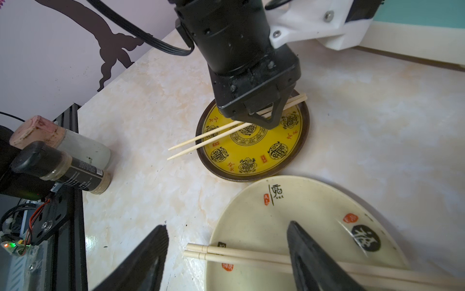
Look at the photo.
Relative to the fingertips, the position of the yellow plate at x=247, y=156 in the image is higher.
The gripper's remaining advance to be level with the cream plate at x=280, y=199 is 6.2 centimetres.
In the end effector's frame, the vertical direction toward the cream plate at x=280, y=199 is down.
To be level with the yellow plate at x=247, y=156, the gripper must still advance 11.5 centimetres.
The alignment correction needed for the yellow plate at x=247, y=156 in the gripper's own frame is 2.5 centimetres to the right and 2.2 centimetres down.
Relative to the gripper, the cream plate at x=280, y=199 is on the right.
